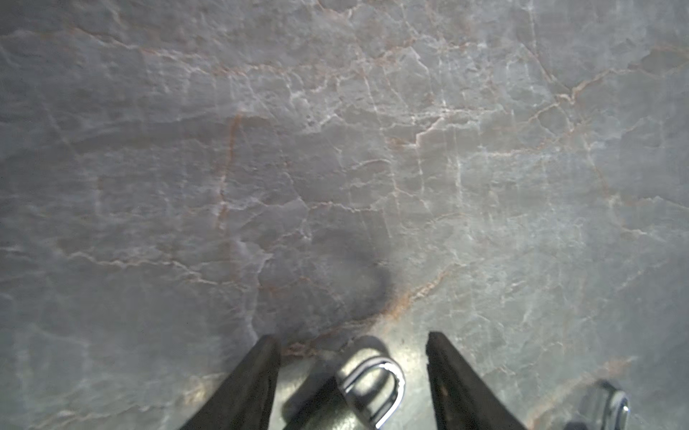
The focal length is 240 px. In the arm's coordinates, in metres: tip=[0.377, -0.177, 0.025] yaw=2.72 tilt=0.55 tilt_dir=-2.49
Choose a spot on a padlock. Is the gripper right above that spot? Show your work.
Padlock: at (331, 411)
Where the gripper would land: (338, 335)
Error right in the picture ~ -0.005 m
Error up in the picture ~ -0.024 m
Picture right, in the arm's axes = (cos(yaw), sin(yaw)) = (cos(2.72), sin(2.72)) = (-0.912, 0.409)
Picture up, in the arm's axes = (-sin(yaw), cos(yaw)) = (-0.409, -0.912)
Move = error right * picture right + error up * picture up = -0.005 * (-0.912, 0.409) + (-0.024) * (-0.409, -0.912) = (0.014, 0.020) m
Goal = tip + move = (0.377, -0.177) + (0.014, 0.020) = (0.391, -0.157) m
Length of the move = sqrt(0.014**2 + 0.020**2) = 0.024 m
Lined up (within 0.02 m)? 0.024 >= 0.02, so no
